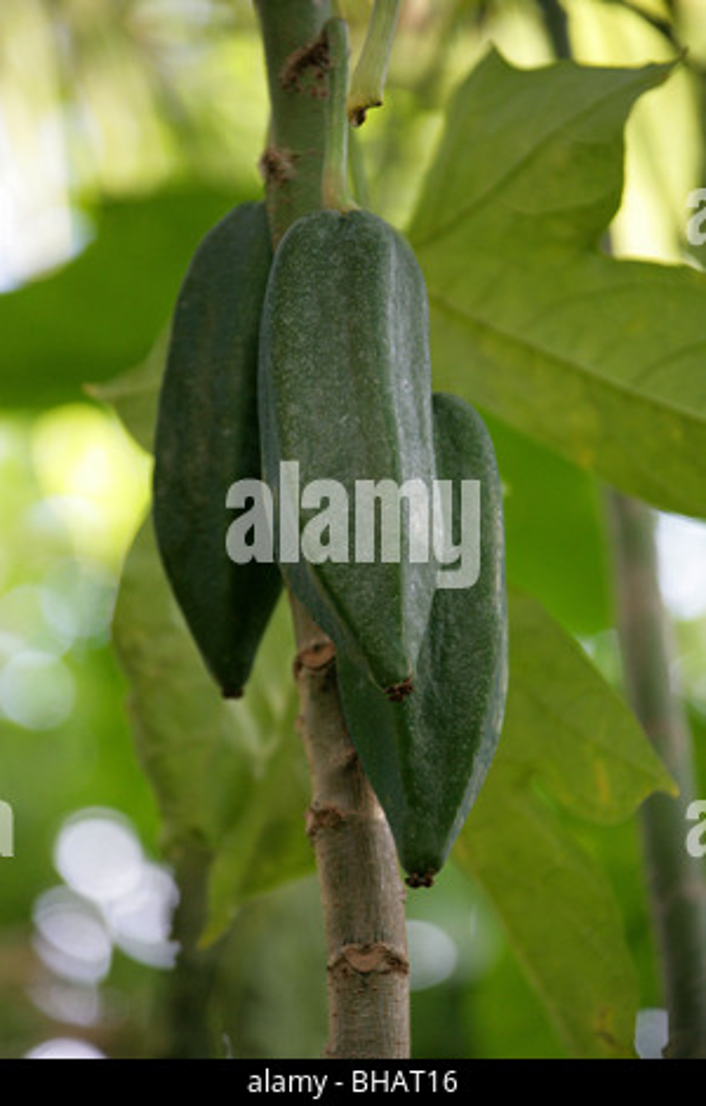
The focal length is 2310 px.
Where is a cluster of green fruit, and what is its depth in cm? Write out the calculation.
Location: (344, 427)
Edge pixels: (245, 205), (438, 869)
Size in pixels = √((438 - 245)² + (869 - 205)²) = 691 px
Actual size ≈ 23.2 cm
Distance = focal length · actual size / size in pixels = 2310 · 23.2 / 691 = 77.6 cm
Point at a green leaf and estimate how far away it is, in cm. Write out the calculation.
Location: (542, 841)
Edge pixels: (533, 601), (580, 1053)
Size in pixels = √((580 - 533)² + (1053 - 601)²) = 454 px
Actual size ≈ 20.6 cm
Distance = focal length · actual size / size in pixels = 2310 · 20.6 / 454 = 104.8 cm
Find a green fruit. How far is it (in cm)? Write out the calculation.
Location: (215, 445)
Edge pixels: (220, 685), (234, 210)
Size in pixels = √((234 - 220)² + (685 - 210)²) = 475 px
Actual size ≈ 17.8 cm
Distance = focal length · actual size / size in pixels = 2310 · 17.8 / 475 = 86.6 cm
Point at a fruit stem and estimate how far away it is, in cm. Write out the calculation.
Location: (337, 121)
Edge pixels: (337, 20), (337, 208)
Size in pixels = 208 - 20 = 188 px
Actual size ≈ 6.8 cm
Distance = focal length · actual size / size in pixels = 2310 · 6.8 / 188 = 83.6 cm
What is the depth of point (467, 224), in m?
1.052
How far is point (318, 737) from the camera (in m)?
0.800
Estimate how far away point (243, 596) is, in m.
0.855
